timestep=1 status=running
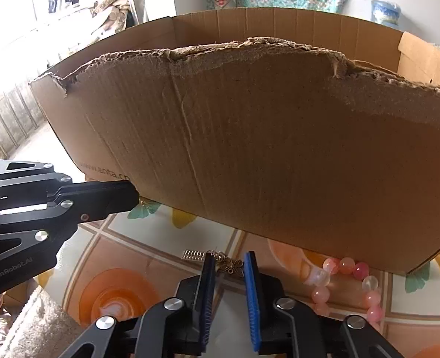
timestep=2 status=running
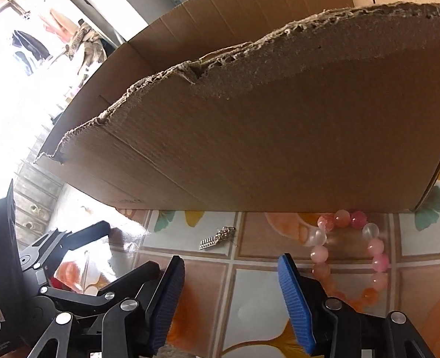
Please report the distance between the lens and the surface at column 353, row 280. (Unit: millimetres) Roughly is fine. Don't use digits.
one hundred five millimetres

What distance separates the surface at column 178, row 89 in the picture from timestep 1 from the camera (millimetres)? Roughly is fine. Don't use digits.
eighty-five millimetres

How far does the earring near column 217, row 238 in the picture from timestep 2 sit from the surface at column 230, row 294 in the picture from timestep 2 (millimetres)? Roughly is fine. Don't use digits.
forty-three millimetres

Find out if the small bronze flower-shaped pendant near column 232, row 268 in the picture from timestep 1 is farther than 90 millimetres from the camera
yep

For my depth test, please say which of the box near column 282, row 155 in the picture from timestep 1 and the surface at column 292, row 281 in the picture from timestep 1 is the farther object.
the surface at column 292, row 281 in the picture from timestep 1

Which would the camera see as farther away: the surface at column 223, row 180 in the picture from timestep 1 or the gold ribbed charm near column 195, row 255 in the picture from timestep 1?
the gold ribbed charm near column 195, row 255 in the picture from timestep 1

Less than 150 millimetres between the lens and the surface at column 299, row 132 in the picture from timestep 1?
yep

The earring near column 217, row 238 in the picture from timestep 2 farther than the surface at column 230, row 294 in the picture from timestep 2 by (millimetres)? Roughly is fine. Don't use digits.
twenty-seven millimetres

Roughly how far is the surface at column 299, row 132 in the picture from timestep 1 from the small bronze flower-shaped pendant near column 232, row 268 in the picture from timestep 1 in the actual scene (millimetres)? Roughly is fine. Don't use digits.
ninety-four millimetres

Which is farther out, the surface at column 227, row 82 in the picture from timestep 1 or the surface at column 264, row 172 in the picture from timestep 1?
the surface at column 264, row 172 in the picture from timestep 1

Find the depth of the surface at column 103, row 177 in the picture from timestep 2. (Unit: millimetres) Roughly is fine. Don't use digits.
one hundred sixty-one millimetres

